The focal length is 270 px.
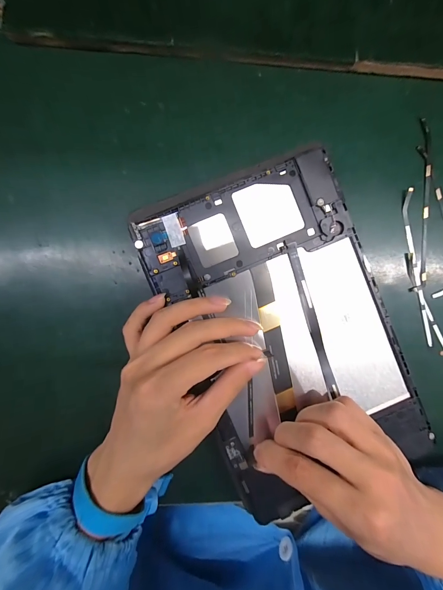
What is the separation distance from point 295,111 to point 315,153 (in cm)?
5.4

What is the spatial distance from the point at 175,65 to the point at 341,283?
20.3 cm

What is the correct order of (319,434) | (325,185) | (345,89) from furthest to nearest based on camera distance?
(345,89) > (325,185) > (319,434)

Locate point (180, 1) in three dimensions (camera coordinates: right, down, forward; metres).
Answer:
(-0.030, -0.213, 0.192)

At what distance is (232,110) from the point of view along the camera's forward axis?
8.13 inches

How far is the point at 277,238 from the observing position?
0.193 metres

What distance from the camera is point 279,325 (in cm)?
19.8

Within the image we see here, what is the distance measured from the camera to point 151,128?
20.6 cm

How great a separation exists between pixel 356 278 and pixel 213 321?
0.112 meters

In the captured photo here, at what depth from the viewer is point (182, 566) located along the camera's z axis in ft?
1.082

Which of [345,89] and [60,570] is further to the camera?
[345,89]

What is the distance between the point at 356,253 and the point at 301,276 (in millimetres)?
45

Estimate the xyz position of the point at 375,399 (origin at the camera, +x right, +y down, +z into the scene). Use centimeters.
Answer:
(11.7, 7.9, 20.6)

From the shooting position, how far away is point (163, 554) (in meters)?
0.351

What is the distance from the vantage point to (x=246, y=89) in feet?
0.670

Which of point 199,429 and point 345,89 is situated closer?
point 199,429

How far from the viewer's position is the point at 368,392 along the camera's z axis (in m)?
0.205

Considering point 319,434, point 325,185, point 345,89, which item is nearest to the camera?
point 319,434

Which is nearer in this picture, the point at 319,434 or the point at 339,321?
the point at 319,434

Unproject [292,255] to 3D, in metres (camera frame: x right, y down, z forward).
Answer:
(0.051, -0.029, 0.192)

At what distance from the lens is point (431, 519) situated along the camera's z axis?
0.176 m

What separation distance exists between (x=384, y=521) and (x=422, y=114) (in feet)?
0.951

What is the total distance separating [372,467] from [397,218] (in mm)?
185
